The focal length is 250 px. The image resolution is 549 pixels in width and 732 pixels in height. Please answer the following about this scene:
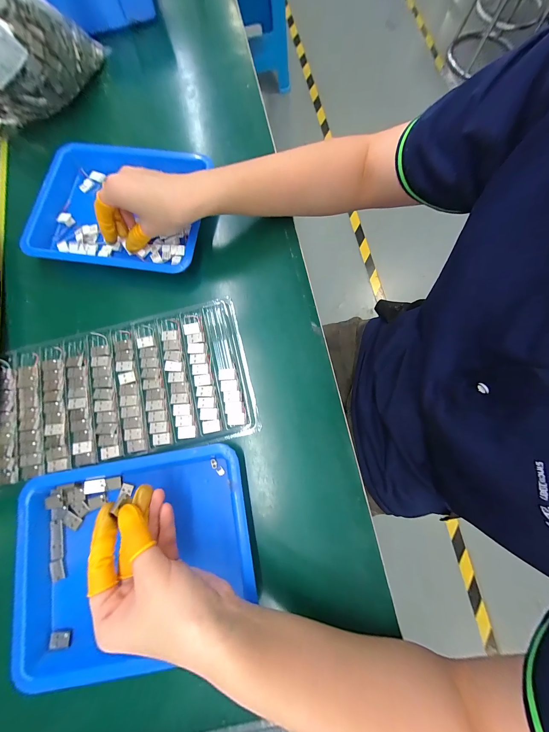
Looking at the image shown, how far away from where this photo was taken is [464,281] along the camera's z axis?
23.5 cm

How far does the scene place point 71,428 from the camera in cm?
27.3

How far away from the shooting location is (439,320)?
27.7 cm

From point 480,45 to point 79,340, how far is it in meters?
2.31

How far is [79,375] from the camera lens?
0.29 meters

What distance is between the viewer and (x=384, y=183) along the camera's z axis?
286 millimetres

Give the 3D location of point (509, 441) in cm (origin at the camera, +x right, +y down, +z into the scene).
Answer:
(19.2, 6.2, 20.4)

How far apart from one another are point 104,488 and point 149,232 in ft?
0.93

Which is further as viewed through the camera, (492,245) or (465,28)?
(465,28)

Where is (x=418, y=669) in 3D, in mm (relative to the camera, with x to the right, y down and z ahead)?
(117, 246, 203)

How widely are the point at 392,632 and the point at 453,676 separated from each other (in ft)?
0.15

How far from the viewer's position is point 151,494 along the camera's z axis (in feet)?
0.72

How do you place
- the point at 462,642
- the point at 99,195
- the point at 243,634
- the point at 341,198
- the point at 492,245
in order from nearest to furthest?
1. the point at 243,634
2. the point at 492,245
3. the point at 99,195
4. the point at 341,198
5. the point at 462,642

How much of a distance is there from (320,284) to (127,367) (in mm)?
973

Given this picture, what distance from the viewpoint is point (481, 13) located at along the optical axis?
1.30 meters

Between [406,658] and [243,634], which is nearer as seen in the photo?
[243,634]

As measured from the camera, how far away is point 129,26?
0.42m

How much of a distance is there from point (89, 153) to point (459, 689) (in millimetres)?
689

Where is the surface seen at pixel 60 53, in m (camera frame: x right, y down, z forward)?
(-0.287, -0.421, 0.336)

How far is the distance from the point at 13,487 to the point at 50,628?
0.458ft

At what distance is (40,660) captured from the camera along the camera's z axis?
22.1 centimetres

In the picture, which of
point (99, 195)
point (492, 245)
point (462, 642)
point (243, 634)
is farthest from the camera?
point (462, 642)

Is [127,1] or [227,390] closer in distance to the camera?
[227,390]
